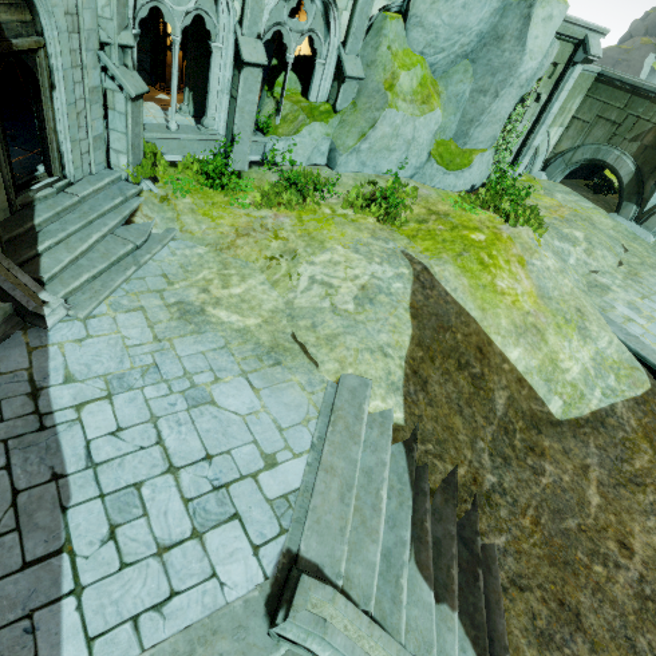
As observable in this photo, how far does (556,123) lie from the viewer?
20564 millimetres

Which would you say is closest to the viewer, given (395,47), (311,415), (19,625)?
(19,625)

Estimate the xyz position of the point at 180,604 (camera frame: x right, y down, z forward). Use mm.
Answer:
(-1672, 3091, 4765)

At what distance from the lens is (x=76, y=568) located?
471 centimetres

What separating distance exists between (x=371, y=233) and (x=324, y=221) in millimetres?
1254

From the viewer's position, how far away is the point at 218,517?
5581 millimetres

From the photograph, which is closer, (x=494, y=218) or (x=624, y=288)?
(x=494, y=218)

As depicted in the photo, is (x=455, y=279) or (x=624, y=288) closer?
(x=455, y=279)

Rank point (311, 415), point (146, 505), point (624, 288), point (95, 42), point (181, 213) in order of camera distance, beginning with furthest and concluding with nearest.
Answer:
1. point (624, 288)
2. point (181, 213)
3. point (95, 42)
4. point (311, 415)
5. point (146, 505)

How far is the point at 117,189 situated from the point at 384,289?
6.76m

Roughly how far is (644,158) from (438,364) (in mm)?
16868

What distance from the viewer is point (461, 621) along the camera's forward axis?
627cm

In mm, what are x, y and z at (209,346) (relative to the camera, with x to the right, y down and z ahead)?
(-2195, 324, 7732)

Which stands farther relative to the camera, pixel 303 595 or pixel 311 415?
pixel 311 415

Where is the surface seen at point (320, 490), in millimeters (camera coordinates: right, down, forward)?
(-129, 2336, 6233)

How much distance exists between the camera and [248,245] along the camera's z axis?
33.7 feet

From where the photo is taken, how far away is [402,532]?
256 inches

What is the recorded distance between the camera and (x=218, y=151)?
1107 cm

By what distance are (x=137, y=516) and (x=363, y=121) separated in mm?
11582

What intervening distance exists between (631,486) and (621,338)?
4350 mm

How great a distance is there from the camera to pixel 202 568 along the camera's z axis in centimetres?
510

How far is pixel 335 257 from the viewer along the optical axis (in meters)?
10.2

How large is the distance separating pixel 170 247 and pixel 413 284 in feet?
18.6
